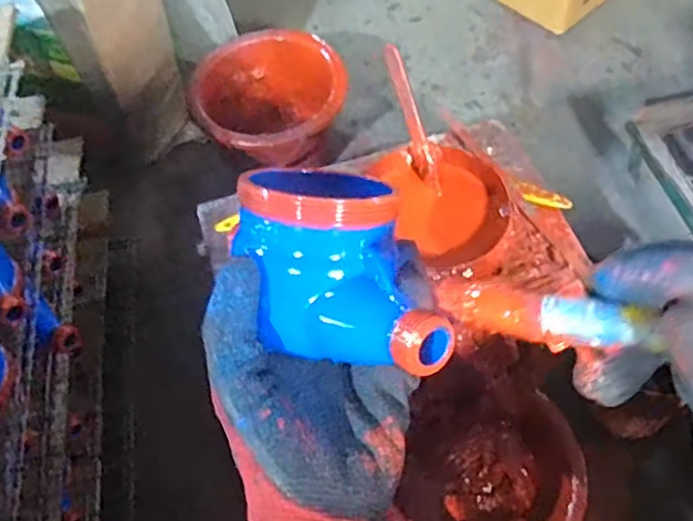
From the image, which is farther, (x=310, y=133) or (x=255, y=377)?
(x=310, y=133)

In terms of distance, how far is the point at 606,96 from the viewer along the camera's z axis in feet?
3.621

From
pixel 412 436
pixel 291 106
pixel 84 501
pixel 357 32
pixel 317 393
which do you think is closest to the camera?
pixel 317 393

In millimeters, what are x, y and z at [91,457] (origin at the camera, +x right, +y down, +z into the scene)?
(-280, 216, 736)

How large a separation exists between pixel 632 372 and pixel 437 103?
945 mm

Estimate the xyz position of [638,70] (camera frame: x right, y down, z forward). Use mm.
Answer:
(493, -321, 1121)

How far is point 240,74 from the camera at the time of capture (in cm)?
101.7

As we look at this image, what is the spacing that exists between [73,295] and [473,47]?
79.7cm

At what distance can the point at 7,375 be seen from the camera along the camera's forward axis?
0.562m

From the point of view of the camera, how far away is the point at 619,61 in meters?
1.144

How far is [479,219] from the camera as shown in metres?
0.641

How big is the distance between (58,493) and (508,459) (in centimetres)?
47.3

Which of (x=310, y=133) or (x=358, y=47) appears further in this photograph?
(x=358, y=47)

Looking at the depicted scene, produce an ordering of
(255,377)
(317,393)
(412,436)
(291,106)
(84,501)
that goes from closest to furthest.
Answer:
1. (255,377)
2. (317,393)
3. (84,501)
4. (412,436)
5. (291,106)

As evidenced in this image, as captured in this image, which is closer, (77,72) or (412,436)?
(412,436)

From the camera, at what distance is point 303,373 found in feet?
1.055

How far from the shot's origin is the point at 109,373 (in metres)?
0.856

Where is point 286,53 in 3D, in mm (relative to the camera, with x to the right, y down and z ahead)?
(-90, -311, 1002)

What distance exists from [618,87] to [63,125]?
876 millimetres

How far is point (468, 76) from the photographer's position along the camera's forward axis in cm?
114.9

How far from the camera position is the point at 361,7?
126.1 centimetres

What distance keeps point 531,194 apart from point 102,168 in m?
0.628
